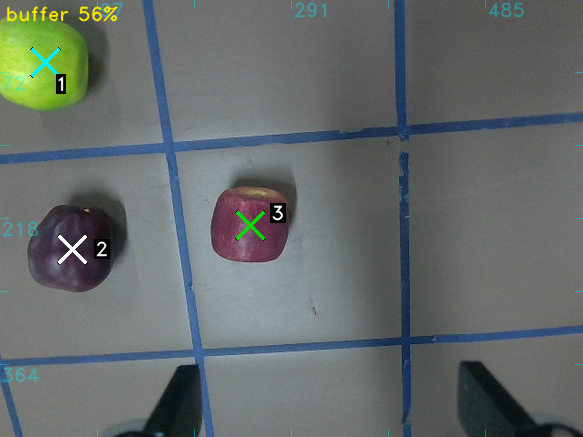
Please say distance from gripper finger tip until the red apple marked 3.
Roughly 23.4 cm.
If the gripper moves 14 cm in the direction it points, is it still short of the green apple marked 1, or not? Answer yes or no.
Yes.
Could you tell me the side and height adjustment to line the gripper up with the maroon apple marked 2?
Left: 22.5 cm, then up: 0.3 cm.
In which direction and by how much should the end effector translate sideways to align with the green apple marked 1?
Left: 22.3 cm.
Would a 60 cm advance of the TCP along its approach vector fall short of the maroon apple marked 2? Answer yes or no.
No.
